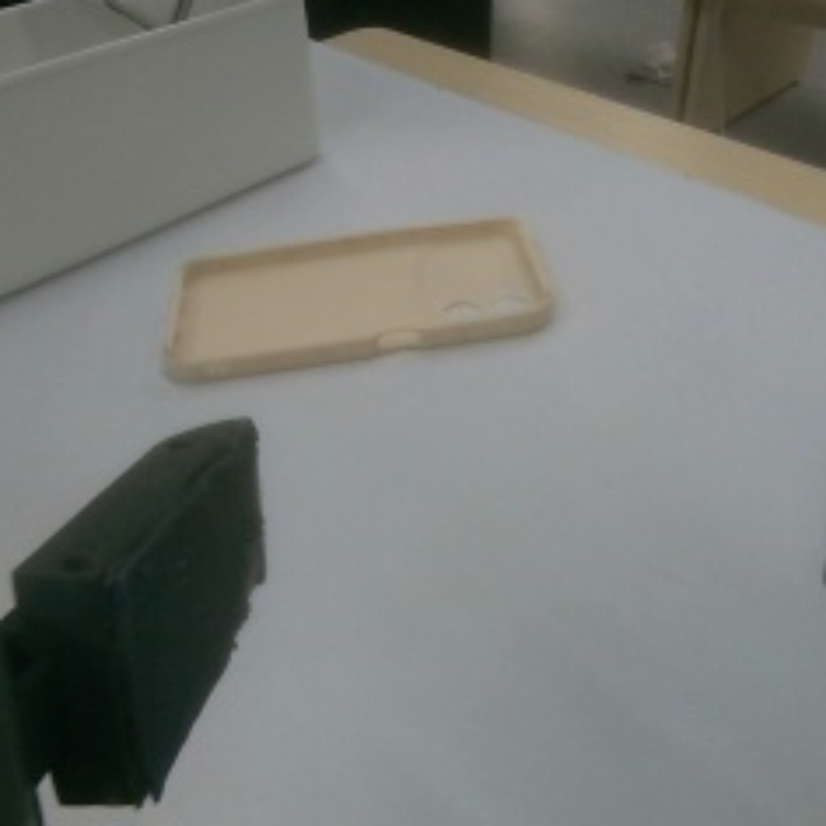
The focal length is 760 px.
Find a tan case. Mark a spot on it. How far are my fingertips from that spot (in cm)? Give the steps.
Where the fingertips would meet: pixel (534, 454), depth: about 11.2 cm
Tan case: pixel (418, 288), depth: about 35.4 cm
Ahead = object depth - fingertip depth = 35.4 - 11.2 = 24.2 cm
Right of the fingertips: about -3.5 cm
Down from the fingertips: about -6.3 cm
Distance = sqrt(ahead^2 + right^2 + down^2) = sqrt(24.2^2 + (-3.5)^2 + (-6.3)^2) = 25.3 cm
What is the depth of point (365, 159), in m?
0.451
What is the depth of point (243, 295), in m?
0.356
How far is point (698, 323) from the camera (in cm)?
32.9
